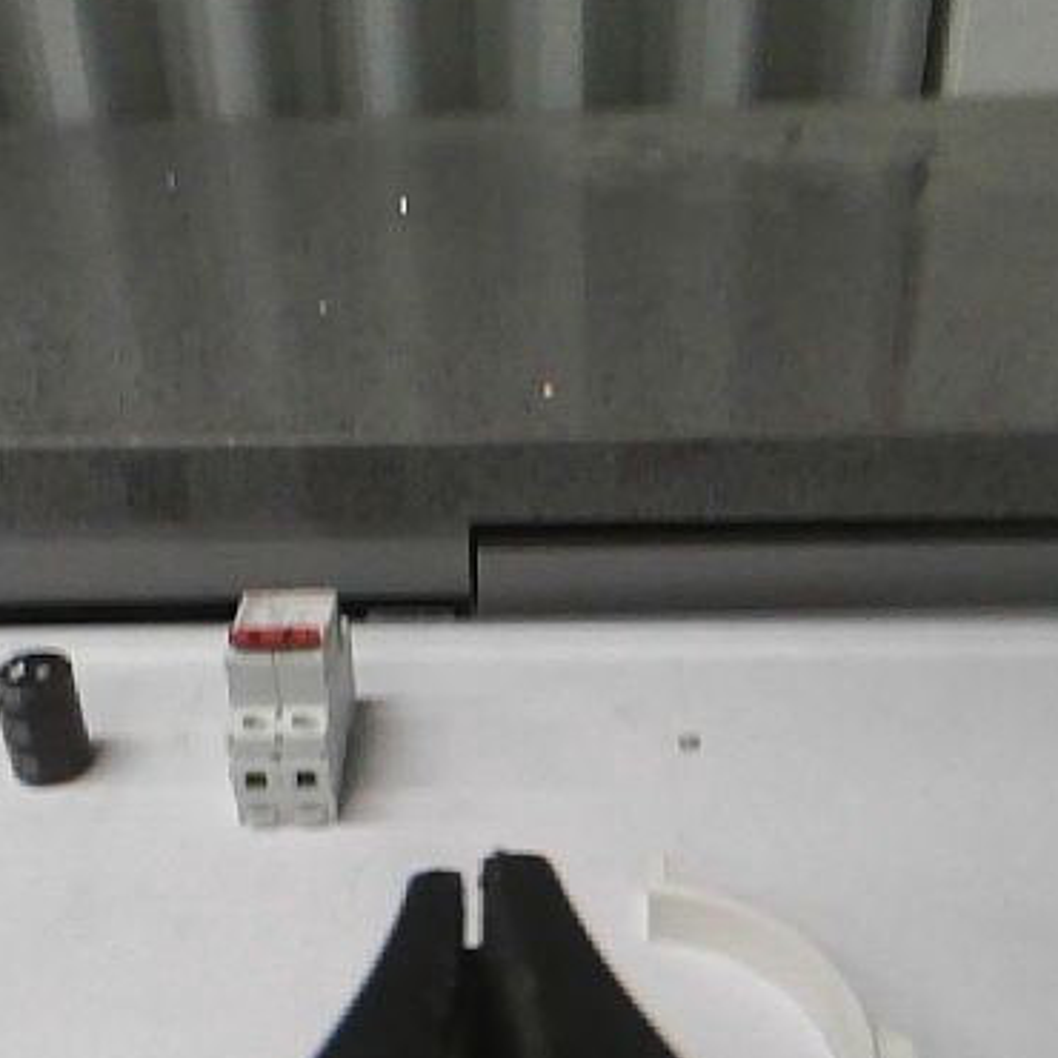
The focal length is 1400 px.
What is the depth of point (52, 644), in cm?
61.3
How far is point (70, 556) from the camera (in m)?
0.601
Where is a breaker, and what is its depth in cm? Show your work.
Location: (290, 676)
Edges: (290, 590), (290, 822)
Apparent size = 822 - 590 = 232 px
True size ≈ 8.3 cm
Distance = focal length × true size / apparent size = 1400 × 8.3 / 232 = 50.1 cm
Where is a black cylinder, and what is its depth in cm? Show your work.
Location: (35, 690)
Edges: (23, 652), (58, 782)
Apparent size = √((58 - 23)² + (782 - 652)²) = 135 px
True size ≈ 5.1 cm
Distance = focal length × true size / apparent size = 1400 × 5.1 / 135 = 52.9 cm
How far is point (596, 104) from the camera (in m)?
1.058
